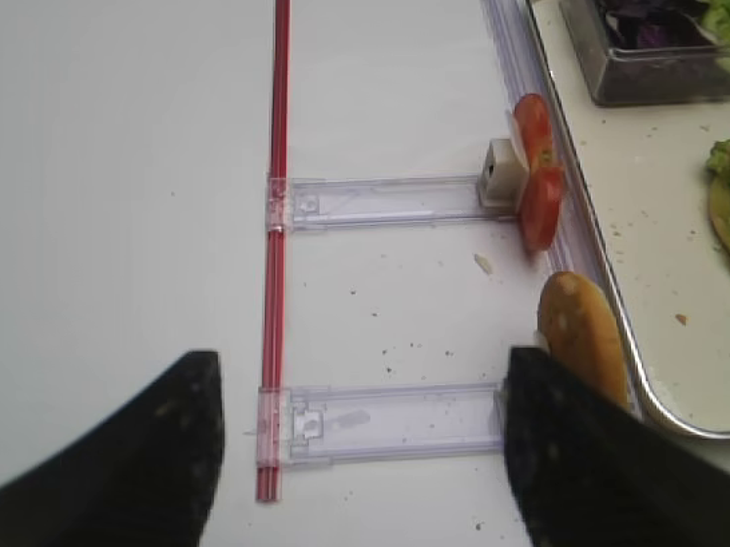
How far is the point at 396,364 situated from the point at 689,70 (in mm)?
276

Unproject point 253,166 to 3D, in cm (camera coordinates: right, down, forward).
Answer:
(-7.3, -7.0, 42.4)

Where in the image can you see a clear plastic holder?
(380, 202)

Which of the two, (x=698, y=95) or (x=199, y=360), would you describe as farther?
(x=698, y=95)

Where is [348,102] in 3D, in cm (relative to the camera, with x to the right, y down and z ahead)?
(-1.2, -12.0, 45.4)

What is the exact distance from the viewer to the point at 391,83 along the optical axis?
18.22 inches

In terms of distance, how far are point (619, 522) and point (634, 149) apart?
397 mm

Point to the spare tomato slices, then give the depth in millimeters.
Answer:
[536, 171], 354 millimeters

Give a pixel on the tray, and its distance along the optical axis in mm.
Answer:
(681, 415), 337 mm

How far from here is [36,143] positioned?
435 millimetres

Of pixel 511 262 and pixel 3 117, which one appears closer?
pixel 511 262

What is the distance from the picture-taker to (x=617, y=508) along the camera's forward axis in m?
0.076

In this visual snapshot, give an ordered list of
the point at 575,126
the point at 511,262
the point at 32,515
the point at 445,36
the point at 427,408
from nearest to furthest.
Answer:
the point at 32,515, the point at 427,408, the point at 511,262, the point at 575,126, the point at 445,36

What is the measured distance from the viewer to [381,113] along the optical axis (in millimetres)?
448

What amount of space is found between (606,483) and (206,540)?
0.269 metres

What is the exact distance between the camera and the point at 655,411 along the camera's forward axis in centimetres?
32.0

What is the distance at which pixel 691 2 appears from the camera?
46.7 centimetres

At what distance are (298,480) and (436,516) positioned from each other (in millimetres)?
67

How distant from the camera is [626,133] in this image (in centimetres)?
43.5

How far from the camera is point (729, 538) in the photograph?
6.1 centimetres

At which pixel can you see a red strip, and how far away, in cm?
(277, 221), 40.1 cm
